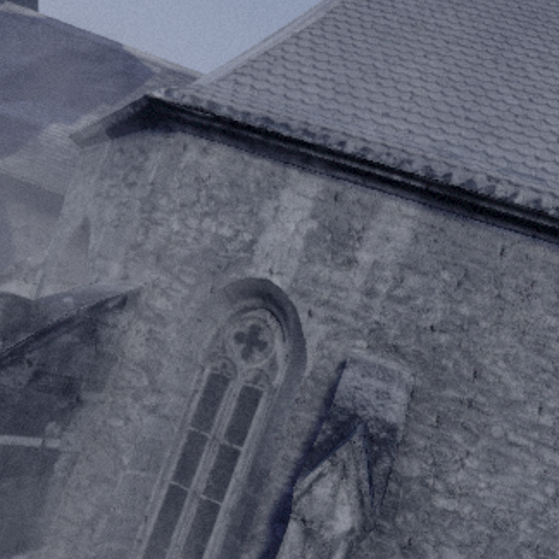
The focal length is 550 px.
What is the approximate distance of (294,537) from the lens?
3671 mm

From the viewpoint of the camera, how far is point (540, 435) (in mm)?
4517

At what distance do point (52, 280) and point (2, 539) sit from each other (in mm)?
3322

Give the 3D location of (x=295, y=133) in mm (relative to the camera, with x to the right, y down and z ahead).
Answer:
(178, -1304, 5445)

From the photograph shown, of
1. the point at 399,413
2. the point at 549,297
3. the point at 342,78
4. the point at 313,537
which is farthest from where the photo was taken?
the point at 342,78

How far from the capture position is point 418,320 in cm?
499

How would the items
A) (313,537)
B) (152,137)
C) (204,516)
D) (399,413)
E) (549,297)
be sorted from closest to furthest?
(313,537) < (399,413) < (549,297) < (204,516) < (152,137)

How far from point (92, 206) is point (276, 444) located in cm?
362

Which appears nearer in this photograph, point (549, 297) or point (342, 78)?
point (549, 297)

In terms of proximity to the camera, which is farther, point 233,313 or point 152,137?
point 152,137

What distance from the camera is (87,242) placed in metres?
7.06

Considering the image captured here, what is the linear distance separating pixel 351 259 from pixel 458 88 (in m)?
2.71

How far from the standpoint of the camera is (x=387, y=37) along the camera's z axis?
7449mm

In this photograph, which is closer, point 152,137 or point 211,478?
point 211,478

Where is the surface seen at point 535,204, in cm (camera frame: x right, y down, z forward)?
(223, -63, 480)

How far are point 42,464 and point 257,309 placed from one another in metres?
2.49

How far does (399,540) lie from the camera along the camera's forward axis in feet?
15.0

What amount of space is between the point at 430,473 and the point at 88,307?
135 inches

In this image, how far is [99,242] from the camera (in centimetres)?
624

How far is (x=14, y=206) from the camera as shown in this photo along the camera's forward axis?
36.5 ft

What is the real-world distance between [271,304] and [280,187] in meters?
1.13

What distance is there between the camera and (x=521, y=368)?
4.69 metres

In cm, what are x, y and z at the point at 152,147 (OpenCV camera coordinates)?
(-127, -129, 611)
